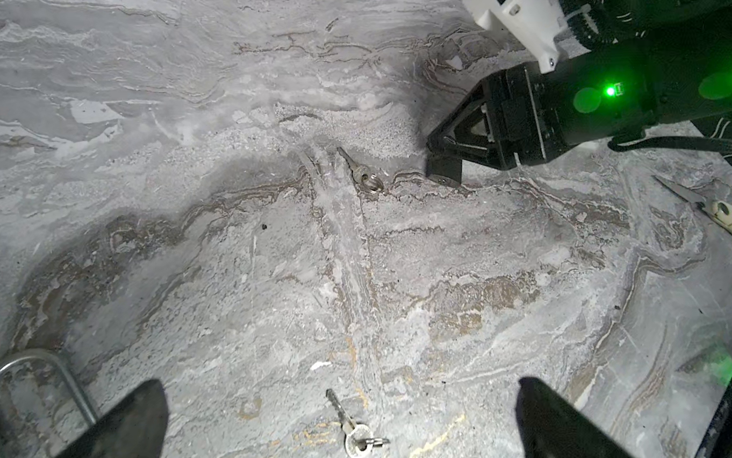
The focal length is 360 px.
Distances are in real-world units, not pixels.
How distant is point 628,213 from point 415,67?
10.97 inches

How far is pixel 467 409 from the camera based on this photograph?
0.288 meters

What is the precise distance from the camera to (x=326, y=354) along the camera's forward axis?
0.872 ft

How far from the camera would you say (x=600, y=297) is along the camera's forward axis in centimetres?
36.5

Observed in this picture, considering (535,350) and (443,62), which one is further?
(443,62)

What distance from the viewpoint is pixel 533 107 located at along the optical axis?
0.245 m

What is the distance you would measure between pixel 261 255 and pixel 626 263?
1.192ft

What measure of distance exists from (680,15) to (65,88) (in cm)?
40.2

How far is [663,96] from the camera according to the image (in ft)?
0.711

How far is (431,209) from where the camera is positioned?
13.11 inches

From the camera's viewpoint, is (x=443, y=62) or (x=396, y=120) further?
(x=443, y=62)

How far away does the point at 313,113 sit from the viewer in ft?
1.061

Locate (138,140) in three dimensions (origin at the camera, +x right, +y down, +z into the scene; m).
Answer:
(-0.177, -0.064, 0.264)

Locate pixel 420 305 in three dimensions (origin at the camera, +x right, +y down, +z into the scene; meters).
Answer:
(0.043, 0.056, 0.301)

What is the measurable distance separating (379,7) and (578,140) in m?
0.260

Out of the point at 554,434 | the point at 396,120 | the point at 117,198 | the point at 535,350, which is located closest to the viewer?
the point at 554,434

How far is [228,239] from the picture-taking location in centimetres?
26.6

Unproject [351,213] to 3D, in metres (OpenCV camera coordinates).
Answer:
(-0.013, -0.014, 0.306)

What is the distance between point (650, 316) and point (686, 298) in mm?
59

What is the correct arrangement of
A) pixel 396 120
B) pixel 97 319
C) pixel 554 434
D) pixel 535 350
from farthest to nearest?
pixel 396 120 > pixel 535 350 > pixel 97 319 > pixel 554 434

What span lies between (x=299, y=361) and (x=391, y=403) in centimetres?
7.2

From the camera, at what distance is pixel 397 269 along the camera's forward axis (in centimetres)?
30.4

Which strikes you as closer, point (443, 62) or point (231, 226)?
point (231, 226)
